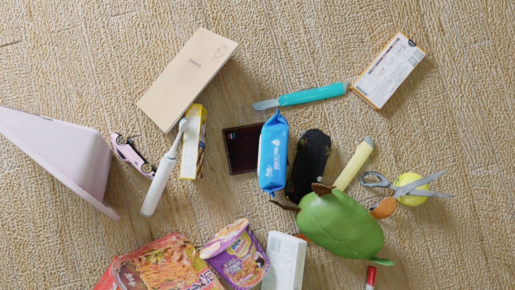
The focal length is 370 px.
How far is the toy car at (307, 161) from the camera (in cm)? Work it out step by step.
Endpoints: (319, 129), (296, 204)
True size ~ 15.5 cm
Apparent size = sqrt((319 - 296)**2 + (204 - 129)**2) = 78 px
Depth = focal length * true size / apparent size = 370 * 15.5 / 78 = 73.5 cm
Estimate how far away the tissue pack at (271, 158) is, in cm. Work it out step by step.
Endpoints: (277, 109), (272, 197)
True size ~ 16.4 cm
Apparent size = sqrt((277 - 272)**2 + (197 - 109)**2) = 88 px
Depth = focal length * true size / apparent size = 370 * 16.4 / 88 = 69.0 cm
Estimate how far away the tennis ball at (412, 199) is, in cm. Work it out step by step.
Endpoints: (393, 185), (428, 185)
True size ~ 6.9 cm
Apparent size = 428 - 393 = 35 px
Depth = focal length * true size / apparent size = 370 * 6.9 / 35 = 72.9 cm
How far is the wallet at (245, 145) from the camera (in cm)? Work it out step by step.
Endpoints: (243, 125), (243, 173)
True size ~ 9.7 cm
Apparent size = 173 - 125 = 48 px
Depth = focal length * true size / apparent size = 370 * 9.7 / 48 = 74.8 cm
